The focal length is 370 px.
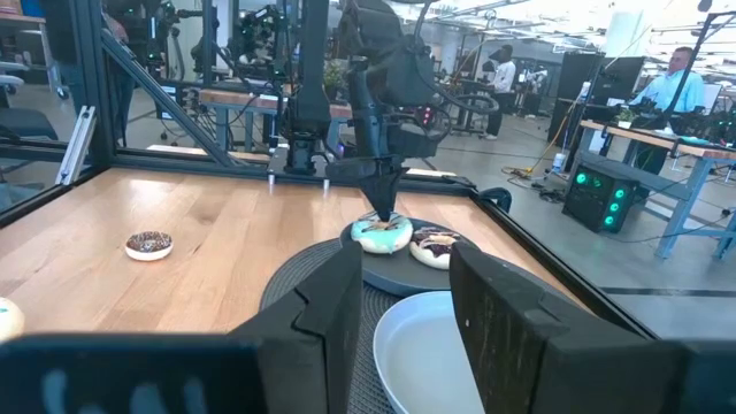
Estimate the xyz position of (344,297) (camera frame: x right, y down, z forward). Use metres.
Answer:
(-0.005, 0.019, 0.078)

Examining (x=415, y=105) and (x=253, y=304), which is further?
(x=415, y=105)

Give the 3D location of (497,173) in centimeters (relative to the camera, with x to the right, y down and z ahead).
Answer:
(116.8, -30.6, 332.7)

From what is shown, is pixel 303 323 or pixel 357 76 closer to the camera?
pixel 303 323

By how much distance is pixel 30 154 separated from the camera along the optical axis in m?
0.675

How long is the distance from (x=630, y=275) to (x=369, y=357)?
7.970 ft

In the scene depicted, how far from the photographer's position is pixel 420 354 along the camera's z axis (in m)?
0.336

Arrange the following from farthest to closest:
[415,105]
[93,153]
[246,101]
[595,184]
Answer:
1. [595,184]
2. [246,101]
3. [93,153]
4. [415,105]

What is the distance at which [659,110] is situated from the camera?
7.805 ft

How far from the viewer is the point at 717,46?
2.523m

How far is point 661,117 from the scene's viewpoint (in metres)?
2.351

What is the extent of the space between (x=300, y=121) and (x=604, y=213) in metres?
2.602

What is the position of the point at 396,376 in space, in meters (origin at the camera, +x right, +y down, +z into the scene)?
(0.025, 0.140, 0.308)

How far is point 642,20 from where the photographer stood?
3.379m

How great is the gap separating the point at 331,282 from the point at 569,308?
46mm

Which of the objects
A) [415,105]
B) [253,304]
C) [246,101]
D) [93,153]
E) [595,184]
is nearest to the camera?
[253,304]

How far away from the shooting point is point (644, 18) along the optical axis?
11.027 feet

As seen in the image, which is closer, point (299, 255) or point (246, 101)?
point (299, 255)

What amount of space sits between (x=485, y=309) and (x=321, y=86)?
0.647 meters

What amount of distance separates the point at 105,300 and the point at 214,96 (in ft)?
4.981

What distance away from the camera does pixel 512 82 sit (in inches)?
165.96

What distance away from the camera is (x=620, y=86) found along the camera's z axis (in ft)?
9.291

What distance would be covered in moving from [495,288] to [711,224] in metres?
3.955
